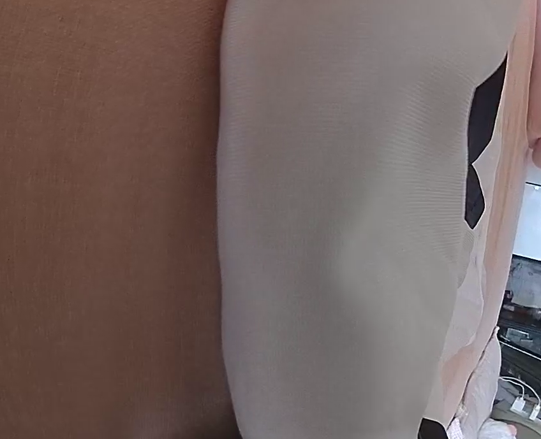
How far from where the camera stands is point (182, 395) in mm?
71

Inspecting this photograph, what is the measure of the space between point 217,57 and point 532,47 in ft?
2.835

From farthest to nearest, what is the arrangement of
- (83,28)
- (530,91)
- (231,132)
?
(530,91), (231,132), (83,28)

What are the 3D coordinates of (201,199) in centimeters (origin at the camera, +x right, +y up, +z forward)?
(-1.1, 0.3, 6.4)

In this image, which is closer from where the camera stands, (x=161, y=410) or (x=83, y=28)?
(x=83, y=28)

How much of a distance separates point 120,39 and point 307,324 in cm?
4.9

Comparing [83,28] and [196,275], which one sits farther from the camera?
[196,275]

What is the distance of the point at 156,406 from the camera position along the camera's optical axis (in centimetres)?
6.7

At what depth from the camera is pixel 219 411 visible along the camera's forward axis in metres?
0.078

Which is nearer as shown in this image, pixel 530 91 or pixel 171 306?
pixel 171 306

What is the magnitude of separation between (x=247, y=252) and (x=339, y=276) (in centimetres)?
1.4

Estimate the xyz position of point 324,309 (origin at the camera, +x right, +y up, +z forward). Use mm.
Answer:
(8, -14, 59)

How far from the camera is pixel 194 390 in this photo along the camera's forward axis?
7.2 cm

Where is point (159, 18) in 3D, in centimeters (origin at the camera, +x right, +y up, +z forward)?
(-1.6, 2.8, 4.8)

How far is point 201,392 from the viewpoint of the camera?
2.90 inches

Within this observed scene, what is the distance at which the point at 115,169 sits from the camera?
0.050 m

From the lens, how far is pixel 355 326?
0.059 metres

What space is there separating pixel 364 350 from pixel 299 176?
0.096ft

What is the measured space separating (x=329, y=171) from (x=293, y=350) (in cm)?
2.8

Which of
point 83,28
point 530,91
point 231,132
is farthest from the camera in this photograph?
point 530,91

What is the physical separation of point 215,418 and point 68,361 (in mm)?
40

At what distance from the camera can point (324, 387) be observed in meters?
0.060

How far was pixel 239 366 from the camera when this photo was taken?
2.49 inches
